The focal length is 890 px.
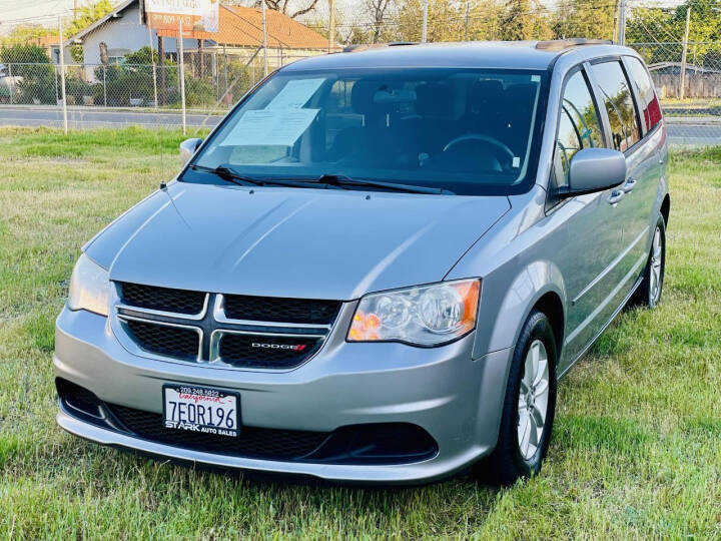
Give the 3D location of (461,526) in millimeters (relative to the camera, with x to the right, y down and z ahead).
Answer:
(360, 916, 3188)

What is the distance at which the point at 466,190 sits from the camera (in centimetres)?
371

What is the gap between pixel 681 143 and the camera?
17.4 meters

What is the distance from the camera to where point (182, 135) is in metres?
18.3

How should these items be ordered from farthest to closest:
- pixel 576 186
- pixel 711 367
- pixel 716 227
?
pixel 716 227, pixel 711 367, pixel 576 186

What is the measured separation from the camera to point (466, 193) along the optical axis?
3680 mm

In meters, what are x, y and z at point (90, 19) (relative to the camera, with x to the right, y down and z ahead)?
(-22.29, -20.72, 73.50)

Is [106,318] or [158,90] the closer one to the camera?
[106,318]

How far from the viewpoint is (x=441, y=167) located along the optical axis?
3922 millimetres

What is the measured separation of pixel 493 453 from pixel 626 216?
214cm

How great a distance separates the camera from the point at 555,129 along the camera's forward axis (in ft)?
13.0

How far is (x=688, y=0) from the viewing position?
18.7 m

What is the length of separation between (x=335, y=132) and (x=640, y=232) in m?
2.18

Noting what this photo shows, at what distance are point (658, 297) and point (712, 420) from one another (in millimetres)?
2371

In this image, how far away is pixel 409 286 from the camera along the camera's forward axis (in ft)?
9.89

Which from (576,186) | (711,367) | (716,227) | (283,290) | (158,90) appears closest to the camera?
(283,290)

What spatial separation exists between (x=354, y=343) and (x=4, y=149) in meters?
15.2

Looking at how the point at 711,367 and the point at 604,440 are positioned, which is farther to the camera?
the point at 711,367

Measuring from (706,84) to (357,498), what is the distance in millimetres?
38690

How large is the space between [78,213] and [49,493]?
6.55 metres

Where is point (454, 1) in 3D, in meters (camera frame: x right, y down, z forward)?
(4.98, -14.29, 47.31)

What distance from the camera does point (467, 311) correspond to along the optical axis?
3.01m
